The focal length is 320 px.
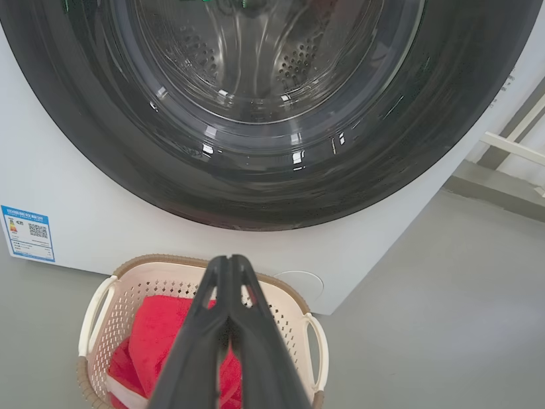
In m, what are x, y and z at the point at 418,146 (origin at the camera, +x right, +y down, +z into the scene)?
(0.171, -0.067, 0.399)

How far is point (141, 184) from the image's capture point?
15.53 inches

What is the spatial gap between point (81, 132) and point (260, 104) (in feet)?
0.711

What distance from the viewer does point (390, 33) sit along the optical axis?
0.368 m

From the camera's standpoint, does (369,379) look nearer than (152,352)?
No

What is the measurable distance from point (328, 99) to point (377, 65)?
65 millimetres

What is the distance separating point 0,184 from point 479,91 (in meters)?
0.587

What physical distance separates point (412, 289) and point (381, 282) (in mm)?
109

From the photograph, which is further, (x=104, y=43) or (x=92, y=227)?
(x=92, y=227)

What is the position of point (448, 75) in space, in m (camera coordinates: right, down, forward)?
(0.187, -0.136, 0.367)

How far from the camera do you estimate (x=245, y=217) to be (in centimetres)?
43.4

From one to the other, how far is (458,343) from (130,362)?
2.602 feet

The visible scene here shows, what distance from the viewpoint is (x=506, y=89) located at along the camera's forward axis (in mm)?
369

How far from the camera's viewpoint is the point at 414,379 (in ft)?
2.201

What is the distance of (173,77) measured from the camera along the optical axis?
0.380 meters

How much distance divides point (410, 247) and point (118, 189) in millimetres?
921

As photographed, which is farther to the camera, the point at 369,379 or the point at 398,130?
the point at 369,379

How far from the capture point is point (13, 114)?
0.347m

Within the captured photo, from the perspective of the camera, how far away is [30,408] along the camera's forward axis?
351mm

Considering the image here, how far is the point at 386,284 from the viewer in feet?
2.849

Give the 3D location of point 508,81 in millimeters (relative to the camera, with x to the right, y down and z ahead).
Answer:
(250, -130, 367)
